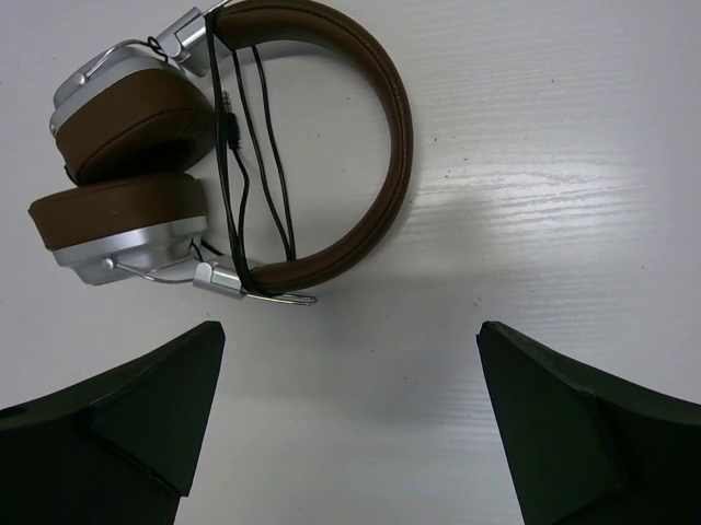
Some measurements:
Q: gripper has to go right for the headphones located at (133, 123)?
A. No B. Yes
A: A
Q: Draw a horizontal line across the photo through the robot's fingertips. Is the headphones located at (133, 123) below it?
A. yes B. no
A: B
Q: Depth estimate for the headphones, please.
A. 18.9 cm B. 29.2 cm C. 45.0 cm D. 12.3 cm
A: A
